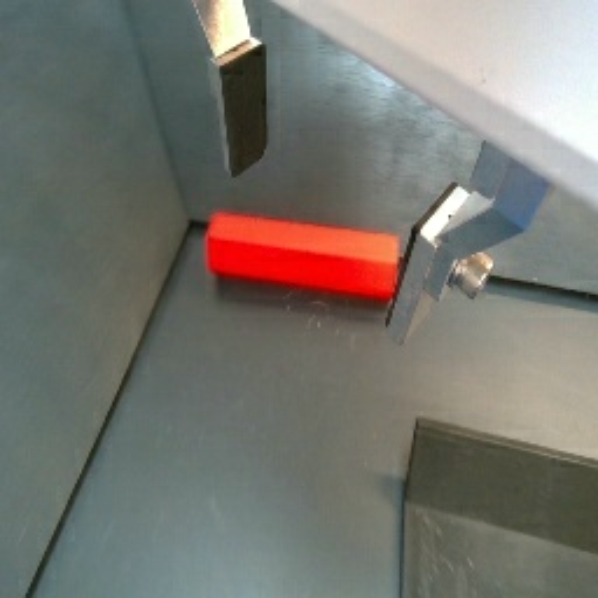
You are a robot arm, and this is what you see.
Depth comparison of pixel <353, 181> and pixel <512, 370>: the farther is pixel <353, 181>.
The distance between the lens and the red bar @ <300, 253> is 28.1 cm.
Relative to the camera, pixel <442, 43> sits at a depth of 6.4 cm.
